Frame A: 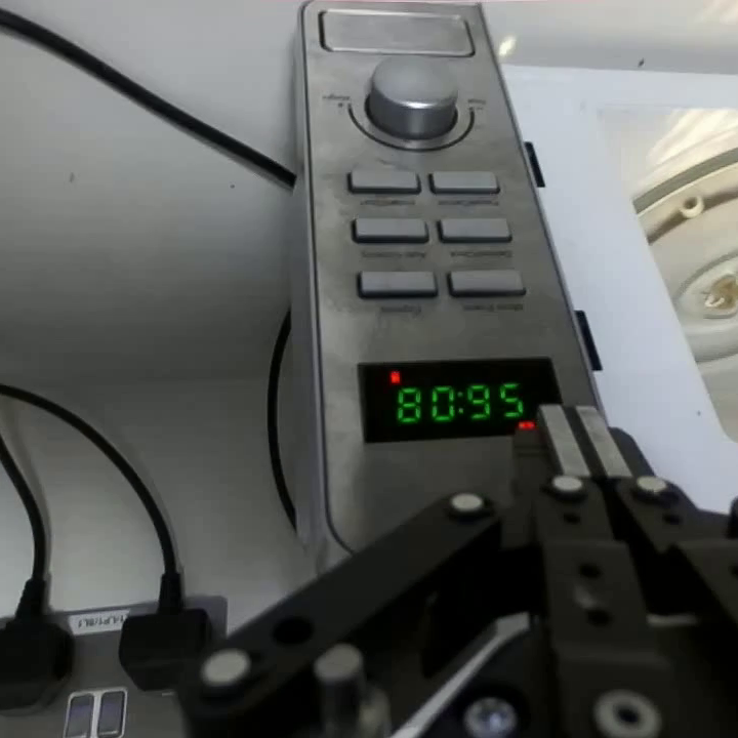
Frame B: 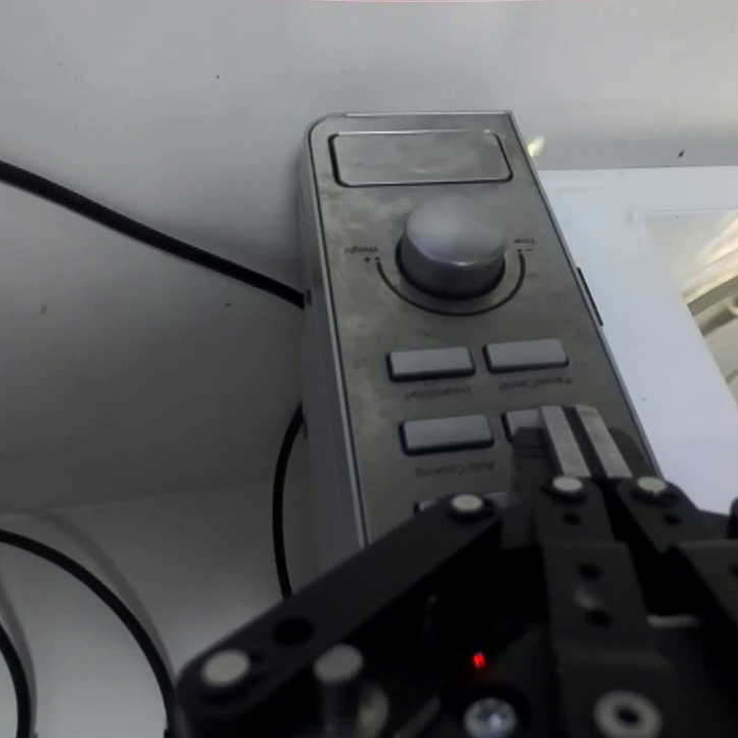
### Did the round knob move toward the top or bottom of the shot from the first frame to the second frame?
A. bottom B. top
A. bottom

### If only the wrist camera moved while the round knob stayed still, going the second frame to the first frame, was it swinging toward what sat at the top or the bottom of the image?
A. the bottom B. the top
A. the bottom

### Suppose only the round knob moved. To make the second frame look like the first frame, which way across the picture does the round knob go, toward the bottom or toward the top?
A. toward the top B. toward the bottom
A. toward the top

